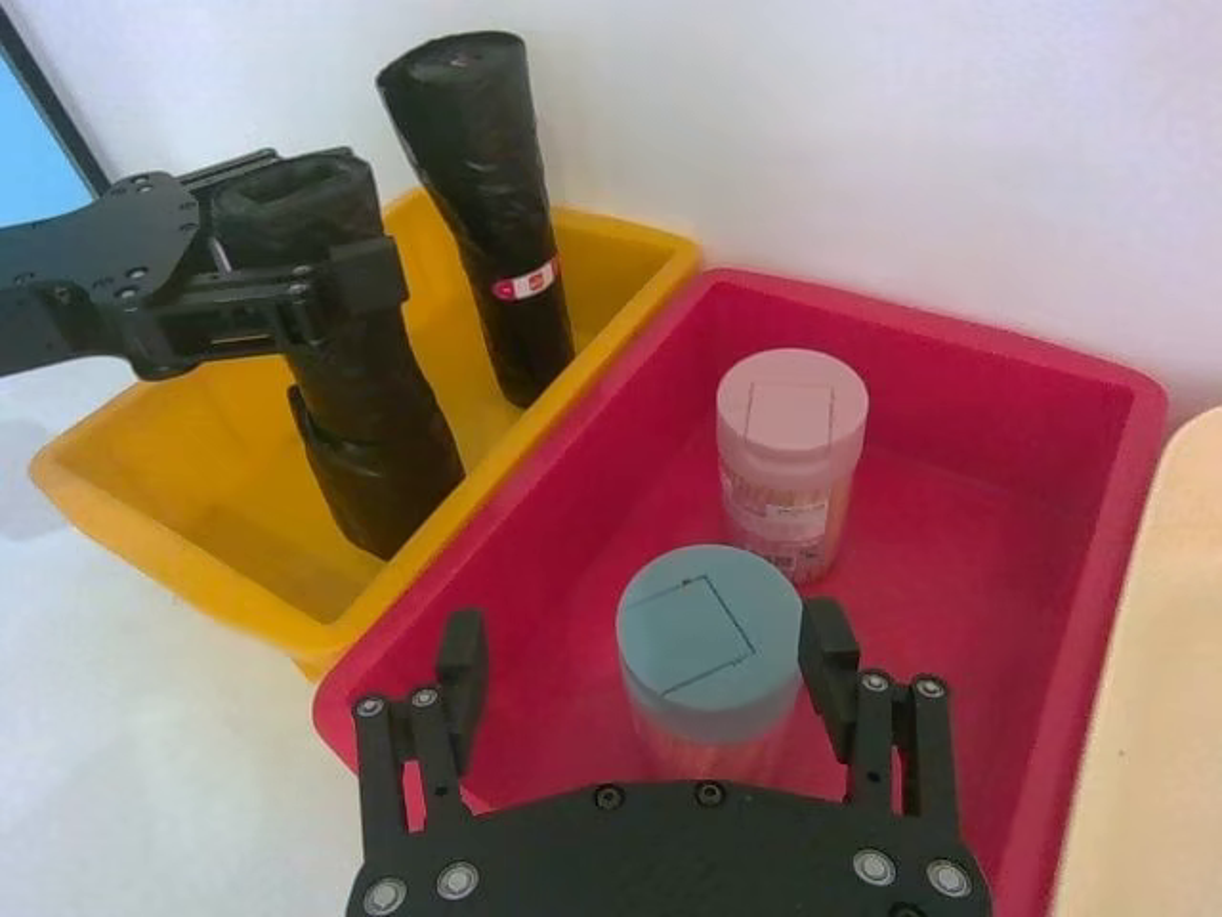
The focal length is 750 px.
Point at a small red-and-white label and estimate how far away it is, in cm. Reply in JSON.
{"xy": [526, 287], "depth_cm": 32.8}
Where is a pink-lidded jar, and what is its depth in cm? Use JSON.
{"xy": [787, 461], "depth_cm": 23.8}
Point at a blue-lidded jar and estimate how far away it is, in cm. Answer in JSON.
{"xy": [707, 640], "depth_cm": 19.0}
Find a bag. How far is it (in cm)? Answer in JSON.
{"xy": [365, 423], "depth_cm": 25.7}
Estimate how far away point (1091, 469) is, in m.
0.275
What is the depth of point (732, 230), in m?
0.337
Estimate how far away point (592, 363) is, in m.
0.291
